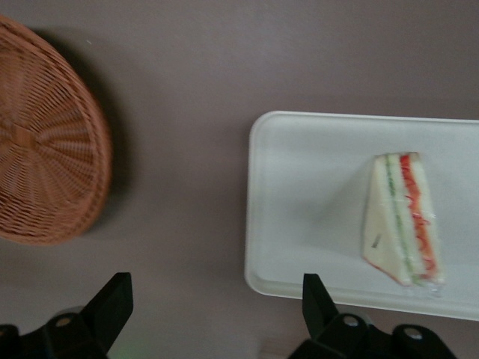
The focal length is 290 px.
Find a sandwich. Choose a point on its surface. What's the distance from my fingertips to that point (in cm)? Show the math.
Where the fingertips would meet: pixel (220, 276), depth ≈ 16.3 cm
Sandwich: pixel (403, 220), depth ≈ 29.7 cm
Ahead = object depth - fingertip depth = 29.7 - 16.3 = 13.4 cm
Right of the fingertips ≈ 17.8 cm
Down from the fingertips ≈ -1.4 cm
Distance = √(ahead² + right² + down²) = √(13.4² + 17.8² + (-1.4)²) = 22.3 cm
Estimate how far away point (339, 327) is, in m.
0.099
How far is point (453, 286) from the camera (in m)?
0.388
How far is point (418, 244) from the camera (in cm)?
28.1
